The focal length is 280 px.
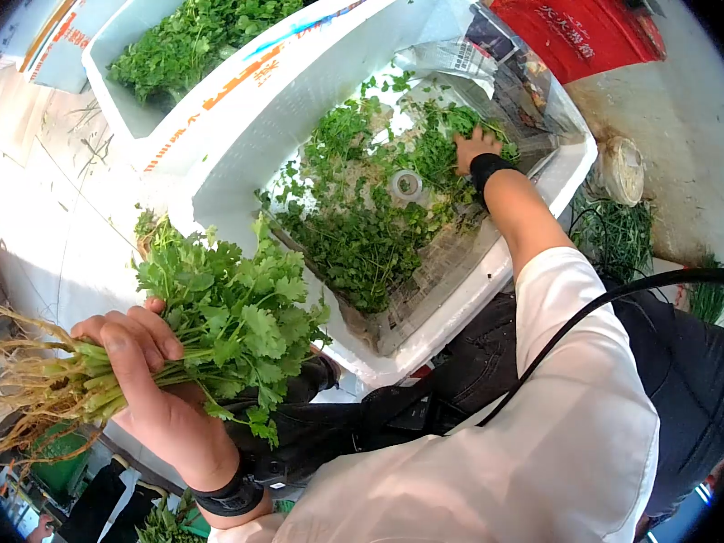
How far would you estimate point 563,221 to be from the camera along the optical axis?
705 millimetres

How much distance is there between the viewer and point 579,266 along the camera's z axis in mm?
194

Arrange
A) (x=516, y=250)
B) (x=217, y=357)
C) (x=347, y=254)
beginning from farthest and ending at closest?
1. (x=347, y=254)
2. (x=516, y=250)
3. (x=217, y=357)

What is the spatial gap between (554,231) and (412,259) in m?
0.40

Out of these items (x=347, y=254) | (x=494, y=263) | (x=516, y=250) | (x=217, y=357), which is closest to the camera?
(x=217, y=357)

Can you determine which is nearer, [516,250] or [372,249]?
[516,250]

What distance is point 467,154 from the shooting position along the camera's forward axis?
496 millimetres

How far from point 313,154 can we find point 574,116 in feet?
1.71

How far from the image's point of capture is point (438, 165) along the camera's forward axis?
58.0 cm

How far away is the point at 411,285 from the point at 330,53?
45.0 cm

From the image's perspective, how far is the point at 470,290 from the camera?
0.40 m

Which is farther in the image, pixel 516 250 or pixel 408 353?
pixel 408 353

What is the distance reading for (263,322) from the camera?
18.3 centimetres

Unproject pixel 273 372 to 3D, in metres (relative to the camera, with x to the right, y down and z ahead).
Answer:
(-0.073, 0.084, 0.211)

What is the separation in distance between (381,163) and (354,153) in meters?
0.06

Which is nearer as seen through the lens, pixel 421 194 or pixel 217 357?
pixel 217 357

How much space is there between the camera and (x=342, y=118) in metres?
0.53

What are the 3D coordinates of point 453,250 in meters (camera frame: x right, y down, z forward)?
(0.180, -0.040, 0.522)

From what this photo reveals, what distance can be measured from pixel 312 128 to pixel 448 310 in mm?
450

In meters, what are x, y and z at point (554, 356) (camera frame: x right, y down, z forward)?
(0.145, 0.064, 0.166)

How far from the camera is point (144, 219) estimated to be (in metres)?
0.54

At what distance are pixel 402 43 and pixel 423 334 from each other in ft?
1.93

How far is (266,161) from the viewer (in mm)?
484
